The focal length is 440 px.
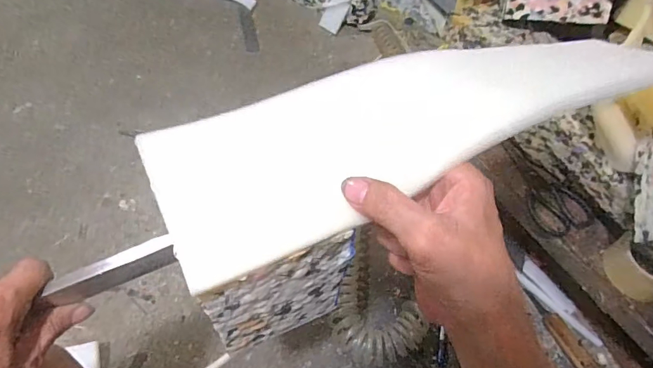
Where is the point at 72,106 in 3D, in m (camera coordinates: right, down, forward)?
(-0.597, -0.180, 1.084)

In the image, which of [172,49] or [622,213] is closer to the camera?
[622,213]

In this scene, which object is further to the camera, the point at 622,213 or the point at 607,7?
the point at 607,7

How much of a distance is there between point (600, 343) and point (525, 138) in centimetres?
39.1

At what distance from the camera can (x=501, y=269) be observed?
0.755 feet

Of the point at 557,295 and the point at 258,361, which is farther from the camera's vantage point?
the point at 557,295

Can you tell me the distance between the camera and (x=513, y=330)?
0.226 meters

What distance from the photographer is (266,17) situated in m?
1.324

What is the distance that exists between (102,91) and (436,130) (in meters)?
1.058

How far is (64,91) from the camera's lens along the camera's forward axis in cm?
111.3

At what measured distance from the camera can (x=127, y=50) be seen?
123.5 cm

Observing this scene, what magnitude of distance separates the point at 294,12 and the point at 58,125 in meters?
0.705

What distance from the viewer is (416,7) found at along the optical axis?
1.375 metres

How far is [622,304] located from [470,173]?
21.49 inches

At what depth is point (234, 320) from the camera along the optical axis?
0.985 feet

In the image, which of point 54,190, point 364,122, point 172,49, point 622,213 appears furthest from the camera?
point 172,49

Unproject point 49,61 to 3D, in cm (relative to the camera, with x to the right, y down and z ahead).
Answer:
(-71.0, -31.1, 119.3)

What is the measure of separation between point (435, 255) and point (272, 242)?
9.3 centimetres

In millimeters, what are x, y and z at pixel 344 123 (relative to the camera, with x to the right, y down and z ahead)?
(13, -40, 295)

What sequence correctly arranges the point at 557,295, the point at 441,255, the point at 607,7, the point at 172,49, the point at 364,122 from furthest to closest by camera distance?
the point at 172,49
the point at 557,295
the point at 607,7
the point at 364,122
the point at 441,255

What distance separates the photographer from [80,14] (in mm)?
1343

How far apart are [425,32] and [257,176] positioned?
117.7 centimetres

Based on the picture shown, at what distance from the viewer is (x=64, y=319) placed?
319mm
